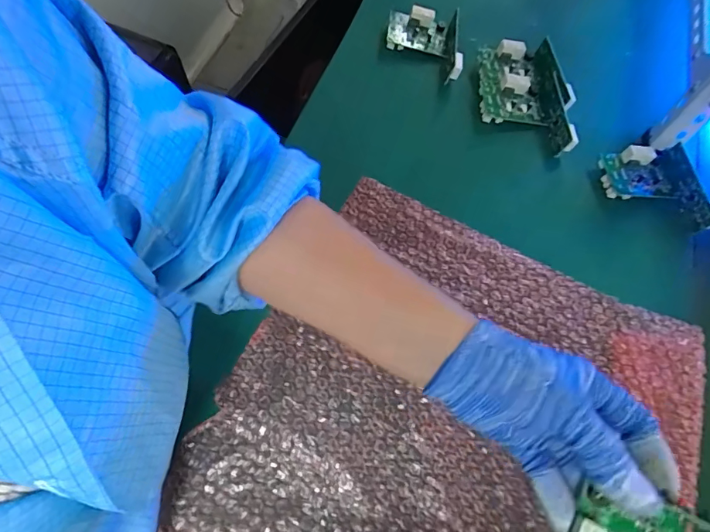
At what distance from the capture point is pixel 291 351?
414mm

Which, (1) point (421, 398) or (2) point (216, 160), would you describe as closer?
(2) point (216, 160)

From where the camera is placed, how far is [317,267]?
10.97 inches

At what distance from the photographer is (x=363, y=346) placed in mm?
289

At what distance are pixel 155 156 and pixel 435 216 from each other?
304 mm

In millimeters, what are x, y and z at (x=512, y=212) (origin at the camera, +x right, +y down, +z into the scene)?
(189, -64, 545)

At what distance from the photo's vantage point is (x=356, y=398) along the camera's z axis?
401mm

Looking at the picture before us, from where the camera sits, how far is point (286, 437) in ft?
1.256

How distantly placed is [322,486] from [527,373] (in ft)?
0.692

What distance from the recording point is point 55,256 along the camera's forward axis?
0.582 feet

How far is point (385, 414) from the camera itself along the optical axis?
0.396m

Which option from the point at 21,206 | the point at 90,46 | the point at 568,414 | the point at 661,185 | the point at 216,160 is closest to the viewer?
the point at 21,206

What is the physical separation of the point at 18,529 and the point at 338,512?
0.241 meters

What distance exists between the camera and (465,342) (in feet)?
0.851

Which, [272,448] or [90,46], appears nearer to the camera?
[90,46]

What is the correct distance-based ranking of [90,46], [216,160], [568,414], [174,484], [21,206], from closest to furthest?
1. [21,206]
2. [90,46]
3. [568,414]
4. [216,160]
5. [174,484]

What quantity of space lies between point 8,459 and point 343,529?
272 mm

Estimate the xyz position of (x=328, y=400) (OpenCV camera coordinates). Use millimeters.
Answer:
(-23, 118, 397)

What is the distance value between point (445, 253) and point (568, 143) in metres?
0.181

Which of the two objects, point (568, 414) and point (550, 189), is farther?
point (550, 189)

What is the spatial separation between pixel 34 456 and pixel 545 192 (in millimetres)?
505

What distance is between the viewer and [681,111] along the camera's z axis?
0.462 m

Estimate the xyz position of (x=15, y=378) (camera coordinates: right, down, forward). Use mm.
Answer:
(-116, 38, 155)
